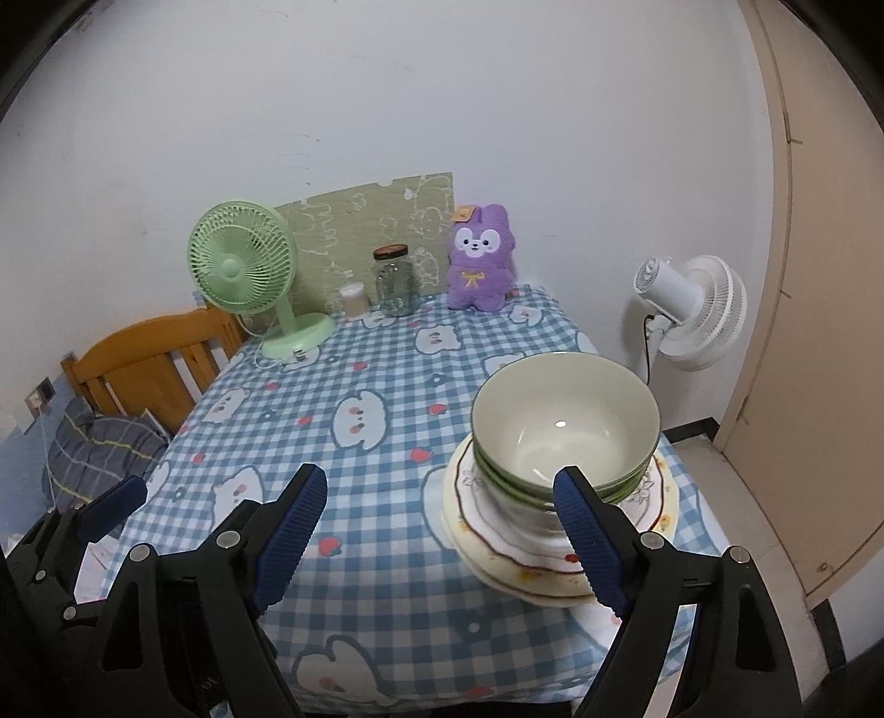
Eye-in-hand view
Operator: If the camera image were flipped horizontally, on which side of the purple plush toy would the green table fan near column 241, row 248 appear, right or left?
Robot: right
Operator: If a box is put right beside the green table fan near column 241, row 248 on its right-hand side in the picture, is it horizontally closer to the purple plush toy than the green table fan near column 241, row 248 is?
Robot: yes
Operator: Bucketing x into two bins where bin 0 is the right half, which does the white fan near column 698, row 300 fall in, column 1 or column 0?
Robot: column 0
